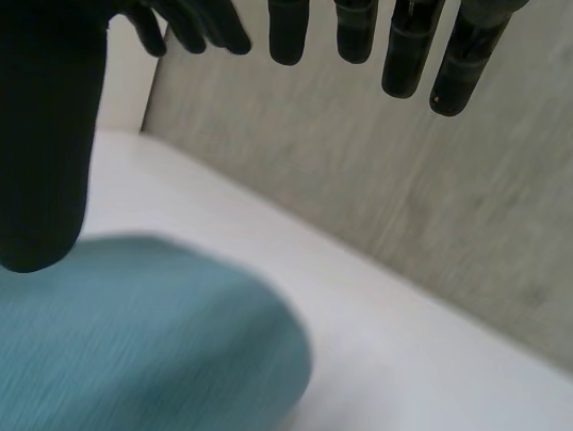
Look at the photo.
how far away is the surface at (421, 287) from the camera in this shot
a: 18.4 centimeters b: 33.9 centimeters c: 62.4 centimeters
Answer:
c
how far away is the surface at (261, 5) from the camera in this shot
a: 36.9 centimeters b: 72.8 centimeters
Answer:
b
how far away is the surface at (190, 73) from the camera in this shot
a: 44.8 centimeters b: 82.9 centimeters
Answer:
b
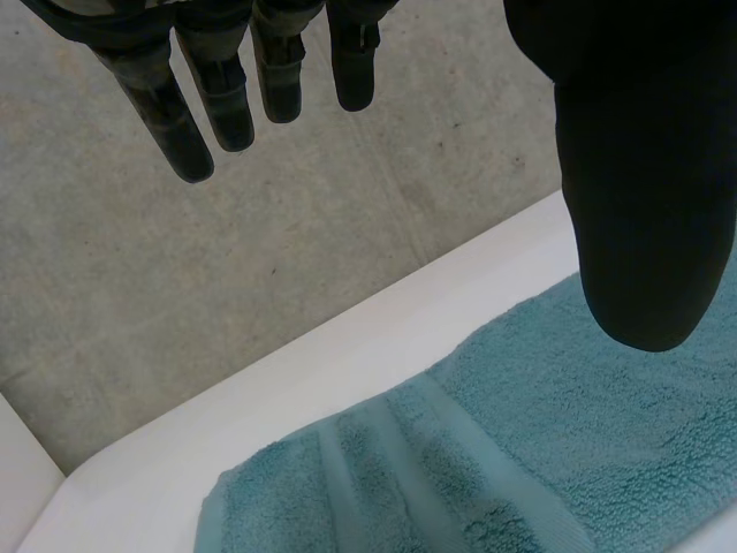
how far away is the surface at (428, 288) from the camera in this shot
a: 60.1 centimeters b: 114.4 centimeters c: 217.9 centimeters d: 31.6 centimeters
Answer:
a
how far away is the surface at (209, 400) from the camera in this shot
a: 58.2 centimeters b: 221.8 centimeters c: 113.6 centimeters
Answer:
a
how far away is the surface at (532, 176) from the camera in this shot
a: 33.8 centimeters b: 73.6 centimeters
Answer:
b
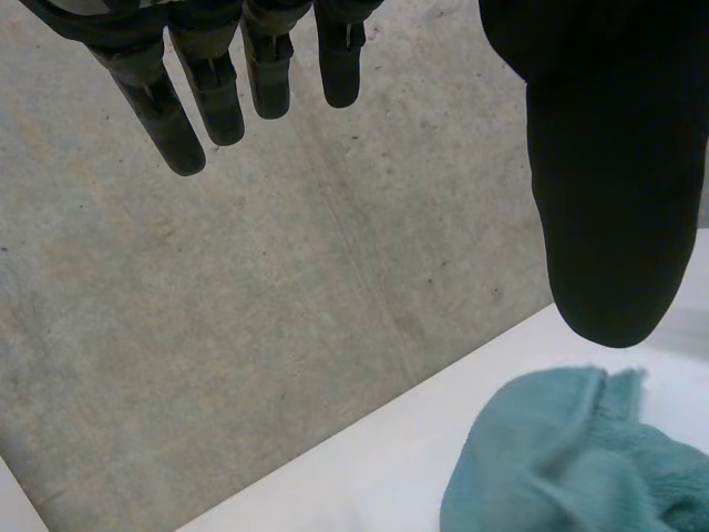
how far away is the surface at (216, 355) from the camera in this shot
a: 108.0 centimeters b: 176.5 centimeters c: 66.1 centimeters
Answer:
c
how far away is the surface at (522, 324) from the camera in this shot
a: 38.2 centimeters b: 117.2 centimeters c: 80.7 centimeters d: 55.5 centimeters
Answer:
c
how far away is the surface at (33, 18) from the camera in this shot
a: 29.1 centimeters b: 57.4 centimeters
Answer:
b
